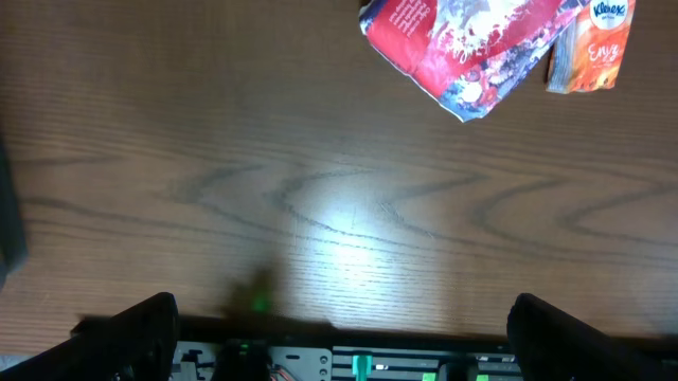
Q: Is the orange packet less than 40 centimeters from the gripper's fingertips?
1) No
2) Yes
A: 2
